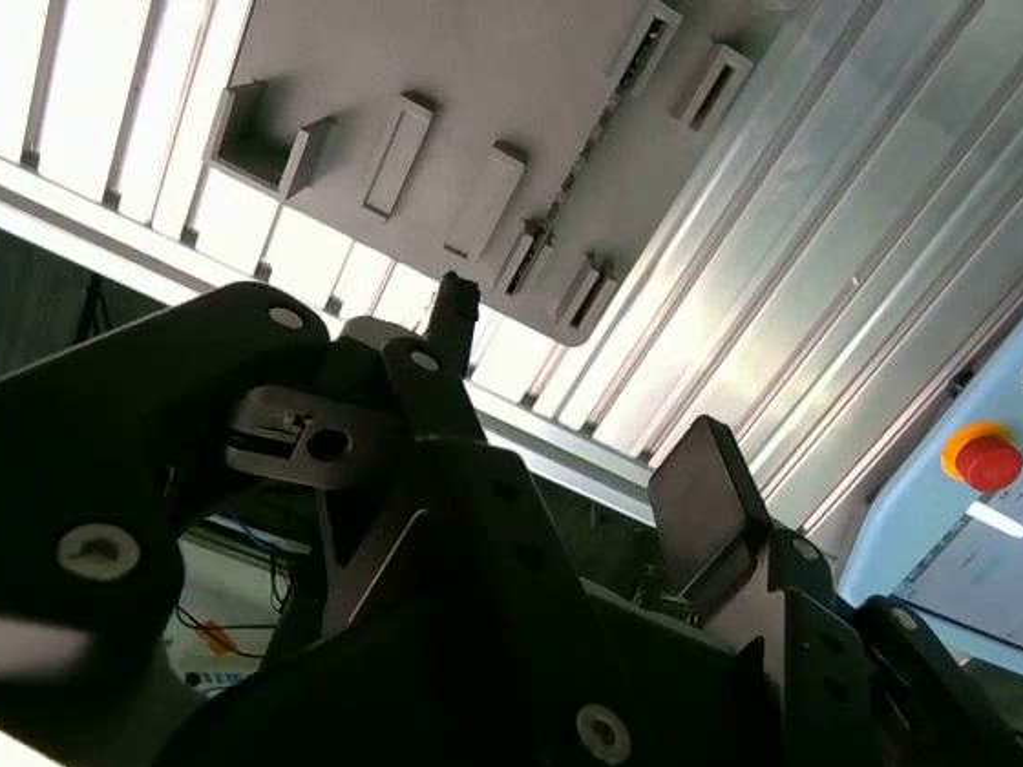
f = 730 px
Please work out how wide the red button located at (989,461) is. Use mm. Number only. 30
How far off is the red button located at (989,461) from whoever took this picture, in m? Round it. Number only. 0.37
